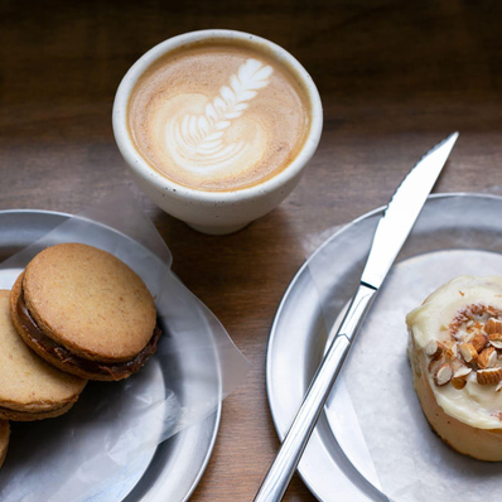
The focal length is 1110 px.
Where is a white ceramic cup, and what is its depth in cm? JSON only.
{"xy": [213, 201], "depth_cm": 53.0}
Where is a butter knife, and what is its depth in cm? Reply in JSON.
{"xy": [351, 324], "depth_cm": 56.2}
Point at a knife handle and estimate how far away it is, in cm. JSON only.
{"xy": [308, 413], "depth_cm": 53.5}
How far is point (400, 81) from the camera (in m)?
0.641
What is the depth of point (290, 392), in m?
0.552
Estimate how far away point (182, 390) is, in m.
0.557
